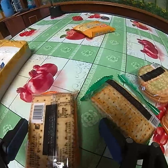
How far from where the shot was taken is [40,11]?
995 mm

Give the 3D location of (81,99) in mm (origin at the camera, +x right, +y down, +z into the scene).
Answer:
(-4, 21, 141)

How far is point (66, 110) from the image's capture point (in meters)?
0.111

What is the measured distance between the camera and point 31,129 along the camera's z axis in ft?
0.315

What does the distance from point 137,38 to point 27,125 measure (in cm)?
32.4

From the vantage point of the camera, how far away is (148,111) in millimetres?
105

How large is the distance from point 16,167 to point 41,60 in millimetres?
198

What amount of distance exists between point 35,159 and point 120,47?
0.831 feet

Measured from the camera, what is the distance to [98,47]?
220 millimetres

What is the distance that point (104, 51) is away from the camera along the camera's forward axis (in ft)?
0.692

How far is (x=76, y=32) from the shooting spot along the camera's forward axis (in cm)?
27.6

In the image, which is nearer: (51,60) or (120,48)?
(51,60)

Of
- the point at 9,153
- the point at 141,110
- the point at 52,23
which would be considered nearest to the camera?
the point at 9,153

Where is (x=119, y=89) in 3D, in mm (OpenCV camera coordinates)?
(46, 7, 126)

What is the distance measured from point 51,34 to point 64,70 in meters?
0.169

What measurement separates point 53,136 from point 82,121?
4.3cm

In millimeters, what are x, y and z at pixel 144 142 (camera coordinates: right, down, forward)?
(69, 59, 86)

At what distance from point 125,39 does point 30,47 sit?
257 millimetres

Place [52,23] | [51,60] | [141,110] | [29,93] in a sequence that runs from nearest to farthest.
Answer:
1. [141,110]
2. [29,93]
3. [51,60]
4. [52,23]

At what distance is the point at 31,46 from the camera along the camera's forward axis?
242 mm

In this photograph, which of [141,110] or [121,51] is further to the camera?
[121,51]

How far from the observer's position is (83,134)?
11.3 cm

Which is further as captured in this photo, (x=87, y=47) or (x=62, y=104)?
(x=87, y=47)
